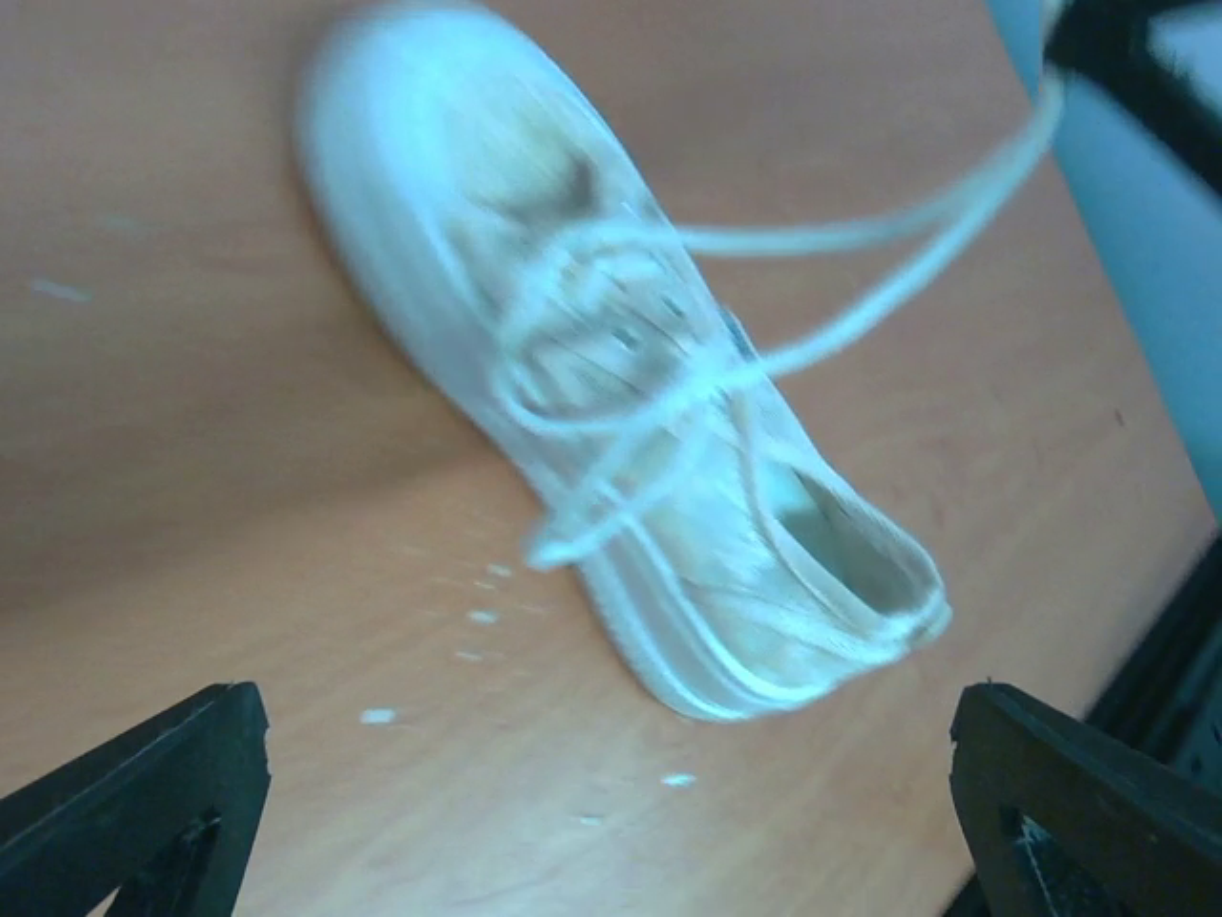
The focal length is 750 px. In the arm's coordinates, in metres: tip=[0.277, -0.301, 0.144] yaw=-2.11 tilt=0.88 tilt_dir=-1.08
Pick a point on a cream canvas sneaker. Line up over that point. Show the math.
Cream canvas sneaker: at (493, 220)
Where the gripper would land: (350, 704)
Offset right in the image ≈ 0.013 m
Offset up in the image ≈ 0.127 m
Image right, in the arm's axes = (cos(yaw), sin(yaw)) = (cos(-2.11), sin(-2.11)) = (-0.513, -0.858)
Image up, in the arm's axes = (-sin(yaw), cos(yaw)) = (0.858, -0.513)
Move = offset right × image right + offset up × image up = 0.013 × (-0.513, -0.858) + 0.127 × (0.858, -0.513) = (0.102, -0.076) m
Target = tip + move = (0.277, -0.301) + (0.102, -0.076) = (0.379, -0.377) m
Distance to move = √(0.102² + (-0.076)²) = 0.127 m
Lined up before moving (within 0.02 m)? 0.127 ≥ 0.02, so no
